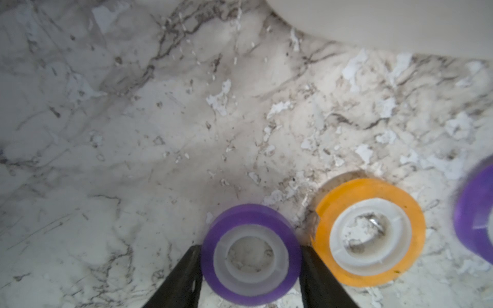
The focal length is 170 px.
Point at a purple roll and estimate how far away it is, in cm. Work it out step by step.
Position in the image: (249, 289)
Endpoints: (201, 254), (301, 254)
Size in the image = 301 - 201 = 100 px
Real size ~ 4.9 cm
Distance = focal length * real size / size in the image = 170 * 4.9 / 100 = 8.3 cm
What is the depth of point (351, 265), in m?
0.091
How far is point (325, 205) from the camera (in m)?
0.085
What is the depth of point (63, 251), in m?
0.099
